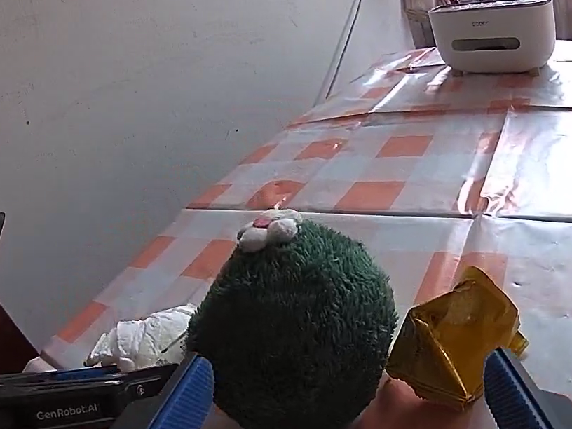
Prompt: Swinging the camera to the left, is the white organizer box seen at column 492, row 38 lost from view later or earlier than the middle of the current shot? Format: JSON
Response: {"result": "earlier"}

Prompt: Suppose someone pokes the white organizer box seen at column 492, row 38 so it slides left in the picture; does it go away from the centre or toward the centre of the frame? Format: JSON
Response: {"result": "toward the centre"}

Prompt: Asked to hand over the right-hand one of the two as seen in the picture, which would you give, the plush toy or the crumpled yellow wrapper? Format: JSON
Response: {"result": "the crumpled yellow wrapper"}

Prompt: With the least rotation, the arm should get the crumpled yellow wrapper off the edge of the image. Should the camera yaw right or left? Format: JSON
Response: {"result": "left"}

